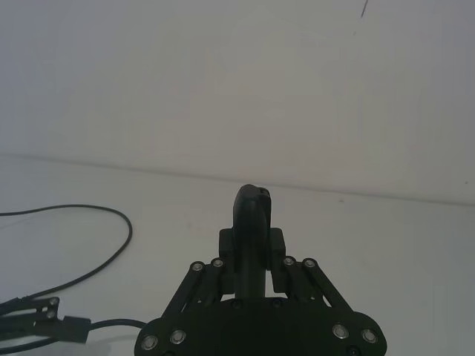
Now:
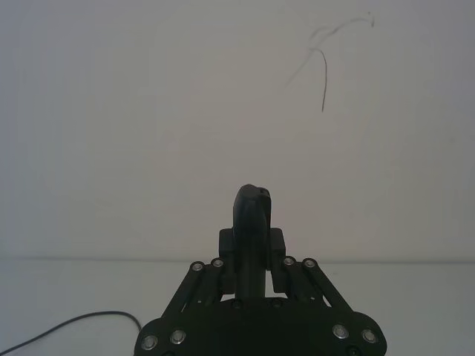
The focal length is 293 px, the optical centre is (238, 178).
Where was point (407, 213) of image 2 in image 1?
[430, 145]
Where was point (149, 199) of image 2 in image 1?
[155, 103]
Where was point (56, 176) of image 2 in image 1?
[52, 66]
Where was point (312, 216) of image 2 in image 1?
[329, 139]
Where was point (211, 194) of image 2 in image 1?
[222, 103]
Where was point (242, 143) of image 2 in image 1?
[264, 45]
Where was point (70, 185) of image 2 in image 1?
[67, 78]
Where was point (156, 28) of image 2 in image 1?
out of view
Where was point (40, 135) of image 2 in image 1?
[32, 11]
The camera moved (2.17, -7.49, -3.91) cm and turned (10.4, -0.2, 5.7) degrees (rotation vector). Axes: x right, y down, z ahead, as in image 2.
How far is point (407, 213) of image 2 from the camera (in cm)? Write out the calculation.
Match in image 1: (430, 145)
Lens distortion: small
With the camera's turn undone = (430, 145) rotated by (-10.4, 0.2, -5.7) degrees = (428, 179)
Disparity in y = 179 - 213 = -34 px
Pixels from centre = 179 - 178 = 1 px
Depth = (focal length * move down - pixels from centre * move ahead) / disparity = (293 * (-7.49) - 1 * (-3.91)) / (-34) = (-2194.57 - (-3.91)) / (-34) = -2190.66 / (-34) = 64.4 cm
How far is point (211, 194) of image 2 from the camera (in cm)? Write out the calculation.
Match in image 1: (222, 103)
Lens distortion: small
With the camera's turn undone = (222, 103) rotated by (-10.4, 0.2, -5.7) degrees = (219, 159)
Disparity in y = 159 - 194 = -35 px
Pixels from centre = 159 - 178 = -19 px
Depth = (focal length * move down - pixels from centre * move ahead) / disparity = (293 * (-7.49) - (-19) * (-3.91)) / (-35) = (-2194.57 - 74.29) / (-35) = -2268.86 / (-35) = 64.8 cm
